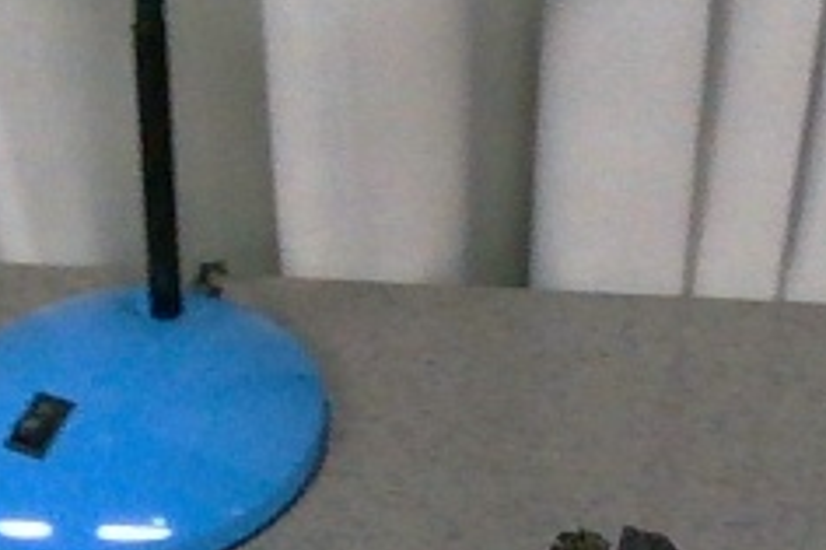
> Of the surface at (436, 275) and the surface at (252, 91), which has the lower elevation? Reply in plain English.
It's the surface at (436, 275).
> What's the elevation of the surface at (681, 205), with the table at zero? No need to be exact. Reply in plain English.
Its height is 0.04 metres.
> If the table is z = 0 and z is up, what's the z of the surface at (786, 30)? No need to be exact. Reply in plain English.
Its height is 0.12 metres.
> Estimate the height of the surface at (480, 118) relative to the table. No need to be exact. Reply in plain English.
Its height is 0.06 metres.
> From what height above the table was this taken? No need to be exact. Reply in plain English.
The camera is at 0.31 metres.
